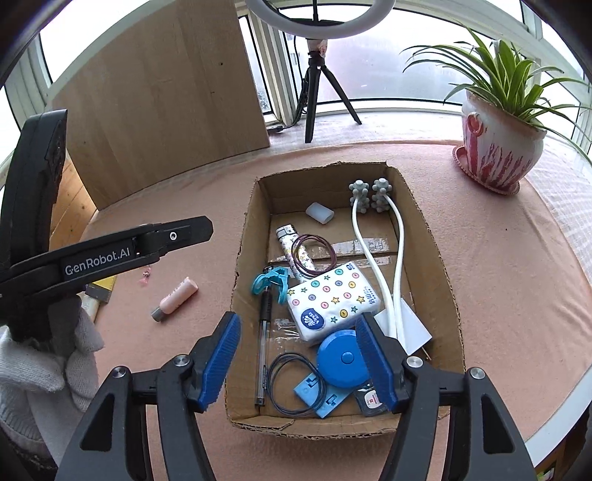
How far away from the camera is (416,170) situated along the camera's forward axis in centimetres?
31.6

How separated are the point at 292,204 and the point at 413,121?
1.360ft

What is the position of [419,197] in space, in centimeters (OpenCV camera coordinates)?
(17.4, -8.3, 28.3)

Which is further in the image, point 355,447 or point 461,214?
point 461,214

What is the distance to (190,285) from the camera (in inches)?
9.69

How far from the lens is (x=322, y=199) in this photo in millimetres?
279

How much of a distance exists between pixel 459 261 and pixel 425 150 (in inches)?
9.68

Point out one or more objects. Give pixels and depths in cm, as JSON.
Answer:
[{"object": "pink tube", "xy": [175, 300], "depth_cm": 23.9}, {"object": "blue tape measure", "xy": [342, 359], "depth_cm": 16.4}, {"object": "box", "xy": [244, 274], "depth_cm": 19.8}]

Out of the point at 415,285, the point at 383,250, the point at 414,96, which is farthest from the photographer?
the point at 414,96

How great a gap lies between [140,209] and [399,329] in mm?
514

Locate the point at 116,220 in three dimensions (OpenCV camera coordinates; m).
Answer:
(-0.426, -0.085, 0.412)

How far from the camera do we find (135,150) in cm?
38.8

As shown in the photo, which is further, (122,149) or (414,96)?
(414,96)

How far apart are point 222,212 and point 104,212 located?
0.447m

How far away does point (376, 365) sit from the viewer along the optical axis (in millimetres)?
78

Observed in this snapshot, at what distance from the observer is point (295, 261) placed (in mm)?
233

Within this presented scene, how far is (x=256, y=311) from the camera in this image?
8.23 inches

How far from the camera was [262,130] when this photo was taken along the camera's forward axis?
0.404 metres
